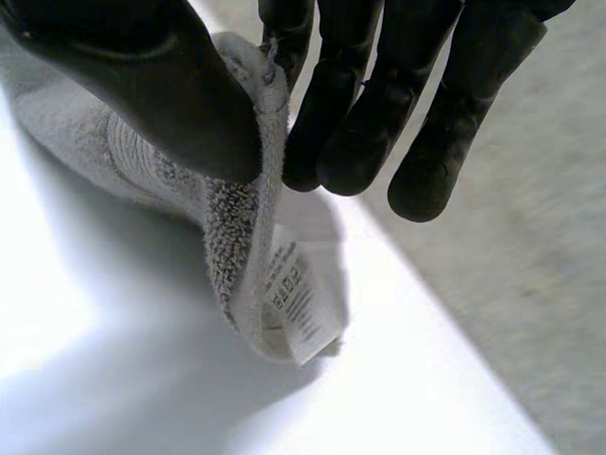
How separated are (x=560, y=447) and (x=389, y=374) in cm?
32.4

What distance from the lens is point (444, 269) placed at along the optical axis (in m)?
0.590

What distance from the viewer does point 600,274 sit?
1.605 feet

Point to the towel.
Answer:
(233, 210)

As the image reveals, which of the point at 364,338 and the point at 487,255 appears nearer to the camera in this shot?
the point at 364,338

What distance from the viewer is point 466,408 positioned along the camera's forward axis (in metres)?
0.442

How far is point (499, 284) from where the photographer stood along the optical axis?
0.551 metres

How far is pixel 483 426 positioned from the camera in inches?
17.38

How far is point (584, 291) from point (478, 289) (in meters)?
0.124

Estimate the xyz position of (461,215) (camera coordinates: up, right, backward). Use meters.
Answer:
(0.017, 0.228, -0.573)

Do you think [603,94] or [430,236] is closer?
[603,94]

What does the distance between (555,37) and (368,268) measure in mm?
376

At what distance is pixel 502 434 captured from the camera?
0.460 meters

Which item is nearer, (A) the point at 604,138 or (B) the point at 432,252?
(A) the point at 604,138

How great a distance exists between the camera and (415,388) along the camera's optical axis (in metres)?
0.399

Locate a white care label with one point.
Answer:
[293,306]

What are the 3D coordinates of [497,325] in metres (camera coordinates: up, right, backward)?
(-0.137, 0.272, -0.556)

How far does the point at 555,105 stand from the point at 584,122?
0.039 meters

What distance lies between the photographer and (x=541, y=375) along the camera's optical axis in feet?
1.740
